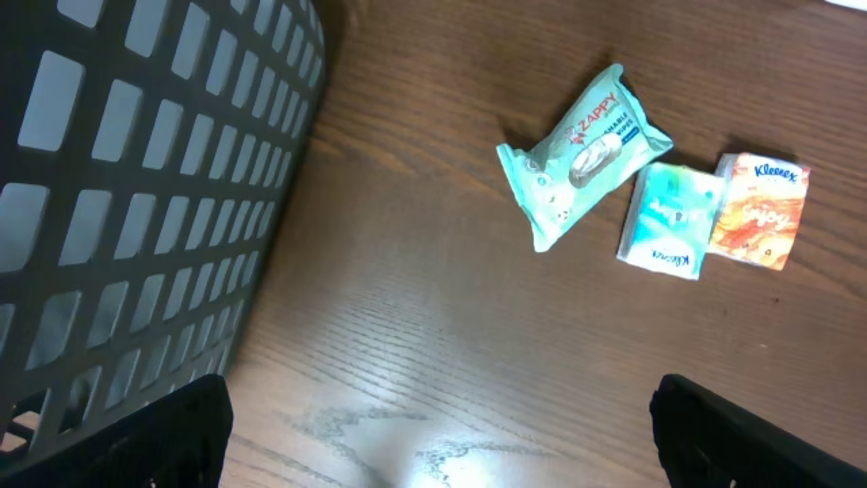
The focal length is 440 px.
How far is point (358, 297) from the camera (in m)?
0.35
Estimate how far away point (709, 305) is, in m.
0.33
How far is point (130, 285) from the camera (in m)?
0.17
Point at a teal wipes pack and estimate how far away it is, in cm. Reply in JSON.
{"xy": [603, 143], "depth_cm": 29.6}
